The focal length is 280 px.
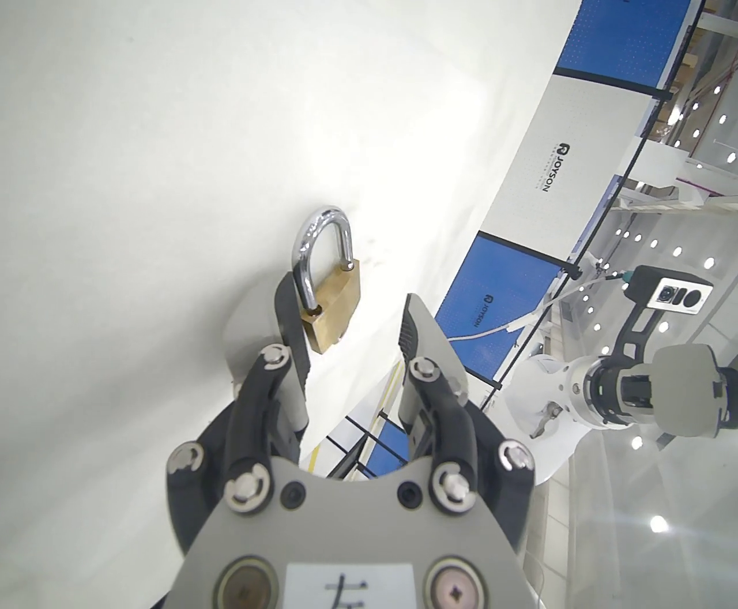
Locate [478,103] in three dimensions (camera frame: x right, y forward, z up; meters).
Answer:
(0.088, 0.195, 0.148)

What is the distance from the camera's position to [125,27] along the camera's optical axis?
0.167 ft

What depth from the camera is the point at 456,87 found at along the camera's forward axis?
6.12 inches

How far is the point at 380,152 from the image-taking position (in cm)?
12.9

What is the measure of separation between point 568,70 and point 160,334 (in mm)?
3252

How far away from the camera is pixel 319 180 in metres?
0.11

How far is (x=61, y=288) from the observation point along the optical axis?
64mm

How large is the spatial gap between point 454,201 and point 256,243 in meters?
0.23

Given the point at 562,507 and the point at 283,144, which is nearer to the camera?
the point at 283,144

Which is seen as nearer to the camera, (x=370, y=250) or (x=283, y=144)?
(x=283, y=144)

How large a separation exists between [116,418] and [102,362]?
2.1 cm

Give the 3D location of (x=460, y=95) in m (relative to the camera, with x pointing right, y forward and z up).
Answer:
(0.064, 0.166, 0.130)

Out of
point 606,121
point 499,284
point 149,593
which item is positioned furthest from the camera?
point 499,284

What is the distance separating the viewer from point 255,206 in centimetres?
9.1

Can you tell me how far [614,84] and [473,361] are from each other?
9.051 ft

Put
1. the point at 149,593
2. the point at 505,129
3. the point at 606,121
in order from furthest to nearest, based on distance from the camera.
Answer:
the point at 606,121
the point at 505,129
the point at 149,593

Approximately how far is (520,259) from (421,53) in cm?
297.1

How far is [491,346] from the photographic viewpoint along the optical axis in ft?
9.90

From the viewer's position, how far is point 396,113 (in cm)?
12.4

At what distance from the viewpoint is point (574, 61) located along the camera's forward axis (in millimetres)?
1996

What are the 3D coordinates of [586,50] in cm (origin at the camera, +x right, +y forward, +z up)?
(179.5, 192.1, 200.0)

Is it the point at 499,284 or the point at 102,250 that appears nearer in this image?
the point at 102,250

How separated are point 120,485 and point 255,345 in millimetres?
84
